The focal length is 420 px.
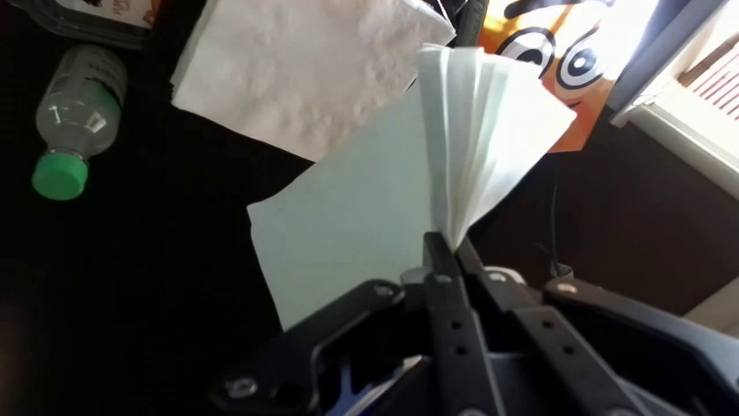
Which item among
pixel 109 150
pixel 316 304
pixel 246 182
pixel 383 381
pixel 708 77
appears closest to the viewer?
pixel 383 381

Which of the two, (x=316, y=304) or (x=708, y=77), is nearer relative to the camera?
(x=316, y=304)

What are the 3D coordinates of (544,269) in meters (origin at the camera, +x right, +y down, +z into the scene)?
(0.439, 0.150, 1.083)

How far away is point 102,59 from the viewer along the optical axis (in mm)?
337

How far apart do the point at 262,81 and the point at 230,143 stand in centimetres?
12.5

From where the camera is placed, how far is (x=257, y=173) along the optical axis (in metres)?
0.469

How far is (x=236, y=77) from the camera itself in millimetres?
320

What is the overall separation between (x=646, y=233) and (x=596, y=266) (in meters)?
0.131

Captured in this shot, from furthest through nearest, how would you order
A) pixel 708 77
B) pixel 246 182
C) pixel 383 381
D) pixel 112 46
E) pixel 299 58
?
pixel 708 77 → pixel 246 182 → pixel 112 46 → pixel 299 58 → pixel 383 381

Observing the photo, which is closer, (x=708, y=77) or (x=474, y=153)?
(x=474, y=153)

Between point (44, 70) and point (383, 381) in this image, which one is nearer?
point (383, 381)

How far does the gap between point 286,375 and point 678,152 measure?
105.7 centimetres

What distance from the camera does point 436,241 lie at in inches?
6.17

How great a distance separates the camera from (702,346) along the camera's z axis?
0.312 ft

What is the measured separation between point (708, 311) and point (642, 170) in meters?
0.315

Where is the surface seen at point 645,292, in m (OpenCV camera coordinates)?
(0.597, 0.178, 0.927)

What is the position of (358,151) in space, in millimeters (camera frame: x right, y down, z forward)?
(-7, -27, 191)

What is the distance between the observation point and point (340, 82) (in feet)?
1.146

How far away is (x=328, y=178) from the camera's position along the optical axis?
20.0 cm

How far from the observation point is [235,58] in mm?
313

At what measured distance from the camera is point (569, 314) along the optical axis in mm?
114

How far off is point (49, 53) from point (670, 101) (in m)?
1.125

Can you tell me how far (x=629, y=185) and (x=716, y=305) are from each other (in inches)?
11.56
